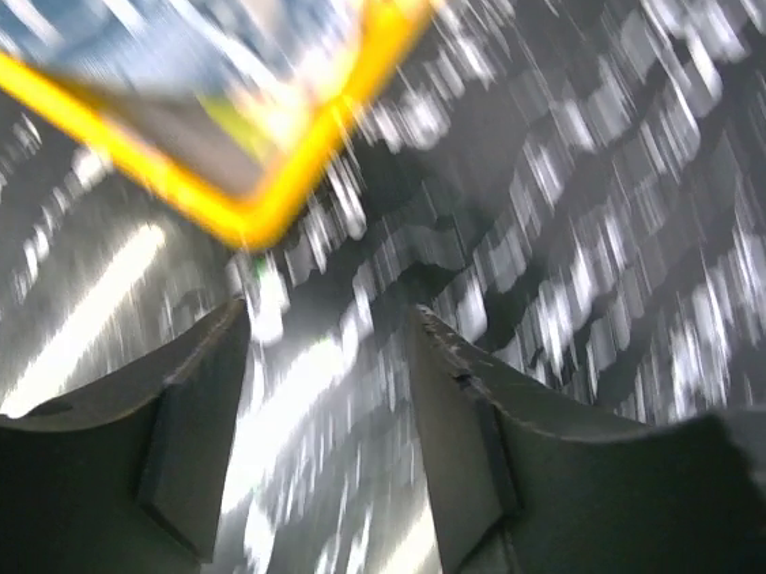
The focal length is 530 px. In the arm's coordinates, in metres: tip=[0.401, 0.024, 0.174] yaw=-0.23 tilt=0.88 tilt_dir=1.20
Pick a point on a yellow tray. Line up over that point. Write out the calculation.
Yellow tray: pixel (251, 223)
Spot straight below the gripper: (281, 285)
Gap right in the image ~ -0.019 m
Gap up in the image ~ 0.033 m
Image right, in the arm's axes = (cos(yaw), sin(yaw)) = (cos(-0.23), sin(-0.23)) = (0.974, -0.228)
Image up, in the arm's axes = (-sin(yaw), cos(yaw)) = (0.228, 0.974)
Move = gap right * image right + gap up * image up = -0.019 * (0.974, -0.228) + 0.033 * (0.228, 0.974) = (-0.011, 0.036) m
Target = tip + move = (0.401, 0.024) + (-0.011, 0.036) = (0.390, 0.060) m
Distance to move = sqrt((-0.011)**2 + 0.036**2) = 0.038 m
Lined up to begin with (within 0.02 m)? 0.038 >= 0.02, so no
